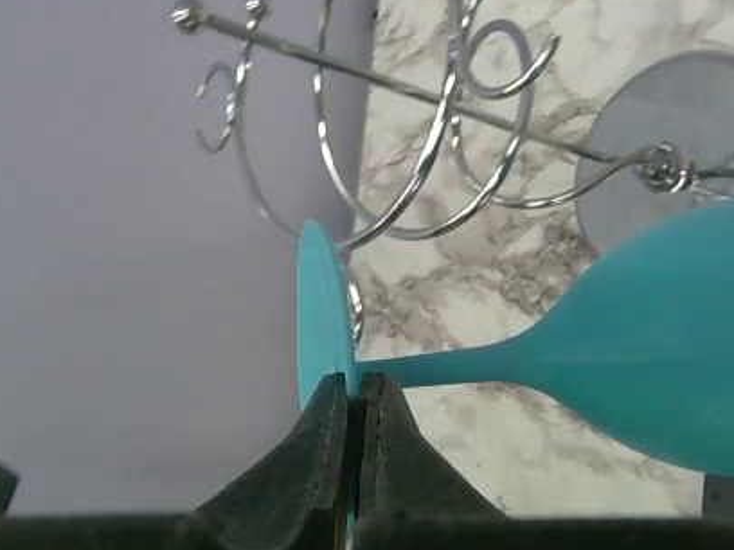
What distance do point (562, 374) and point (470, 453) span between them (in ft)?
1.39

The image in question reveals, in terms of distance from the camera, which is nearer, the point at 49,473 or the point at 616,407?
the point at 616,407

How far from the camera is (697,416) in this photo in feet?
0.47

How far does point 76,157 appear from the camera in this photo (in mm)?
642

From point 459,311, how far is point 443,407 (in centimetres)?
8.2

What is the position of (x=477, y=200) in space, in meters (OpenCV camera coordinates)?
(0.049, -0.032, 0.309)

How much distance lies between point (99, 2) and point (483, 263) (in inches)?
16.36

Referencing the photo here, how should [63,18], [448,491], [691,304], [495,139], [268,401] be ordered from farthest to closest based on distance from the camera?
1. [268,401]
2. [63,18]
3. [495,139]
4. [691,304]
5. [448,491]

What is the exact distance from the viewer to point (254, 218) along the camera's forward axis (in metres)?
0.73

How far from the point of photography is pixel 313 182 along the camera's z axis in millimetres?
767

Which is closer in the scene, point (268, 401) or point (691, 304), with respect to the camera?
point (691, 304)

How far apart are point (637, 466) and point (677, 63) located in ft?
0.81

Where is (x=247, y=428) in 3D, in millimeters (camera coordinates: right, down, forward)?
(-125, 161, 737)

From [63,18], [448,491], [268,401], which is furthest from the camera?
[268,401]

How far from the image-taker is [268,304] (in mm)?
744

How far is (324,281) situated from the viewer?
15.1 centimetres

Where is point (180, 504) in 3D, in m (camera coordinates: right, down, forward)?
(-0.186, 0.230, 0.703)

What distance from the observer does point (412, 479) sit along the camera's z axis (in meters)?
0.09

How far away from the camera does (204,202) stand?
2.310ft

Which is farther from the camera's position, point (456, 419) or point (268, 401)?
point (268, 401)

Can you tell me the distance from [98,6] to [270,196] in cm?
23.4

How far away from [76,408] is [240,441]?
16.6 cm

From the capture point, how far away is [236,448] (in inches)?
28.82
